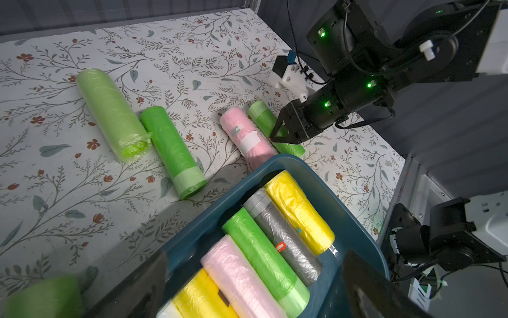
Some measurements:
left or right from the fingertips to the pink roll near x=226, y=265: Left
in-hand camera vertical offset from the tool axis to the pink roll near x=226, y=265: Down 0.12 metres
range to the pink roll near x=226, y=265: 0.22 metres
